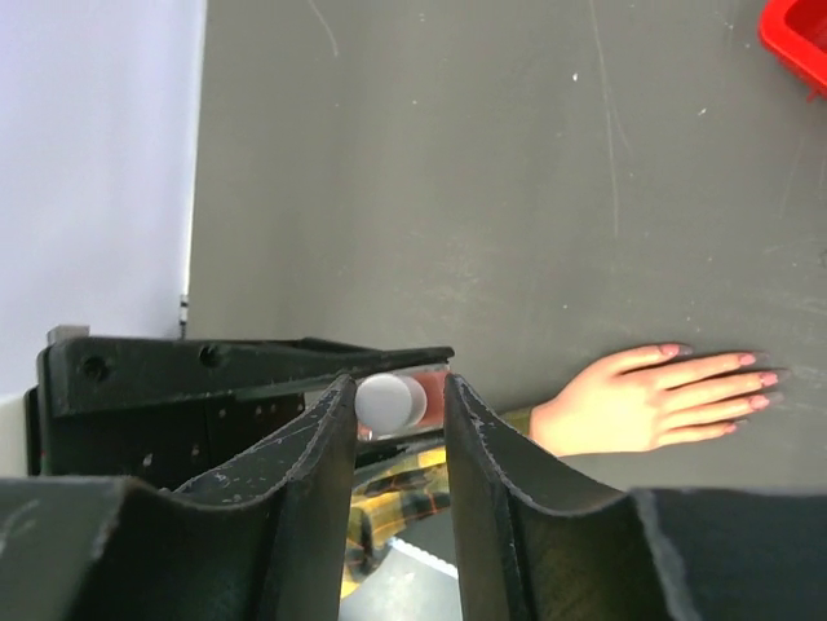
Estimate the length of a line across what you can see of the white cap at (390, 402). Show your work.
Physical size ≈ 1.5 cm
Endpoints: (390, 374), (390, 432)
Size in pixels = 432 - 374 = 58 px
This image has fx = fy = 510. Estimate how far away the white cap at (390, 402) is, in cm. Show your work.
Depth = focal length * physical size / size in pixels = 510 * 1.5 / 58 = 13.2 cm
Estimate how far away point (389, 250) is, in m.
0.579
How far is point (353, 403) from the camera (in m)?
0.126
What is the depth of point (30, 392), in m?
0.151
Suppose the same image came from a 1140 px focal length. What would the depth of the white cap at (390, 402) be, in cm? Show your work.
Depth = focal length * physical size / size in pixels = 1140 * 1.5 / 58 = 29.5 cm
